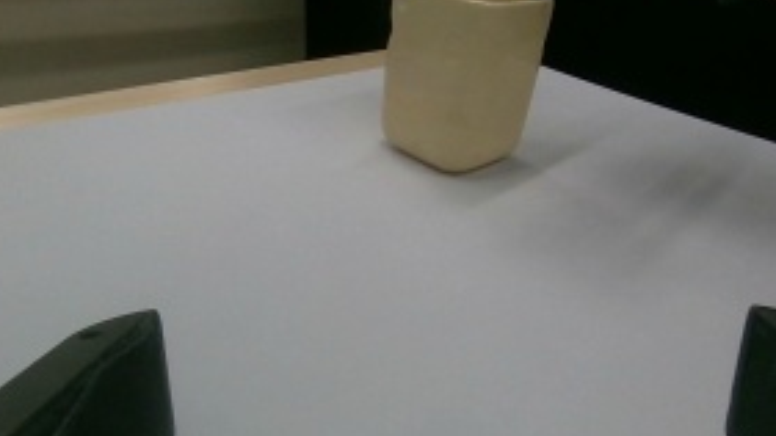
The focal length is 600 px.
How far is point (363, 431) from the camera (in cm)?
21.9
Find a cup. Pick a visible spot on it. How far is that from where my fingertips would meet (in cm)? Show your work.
Where the fingertips would meet: pixel (440, 332), depth ≈ 11.4 cm
Cup: pixel (465, 51), depth ≈ 35.5 cm
Forward = object depth − fingertip depth = 35.5 − 11.4 = 24.1 cm
Right of the fingertips ≈ 3.5 cm
Down from the fingertips ≈ -15.1 cm
Straight-line distance = √(forward² + right² + down²) = √(24.1² + 3.5² + (-15.1)²) = 28.7 cm
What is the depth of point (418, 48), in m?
0.372
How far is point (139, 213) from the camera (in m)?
0.320
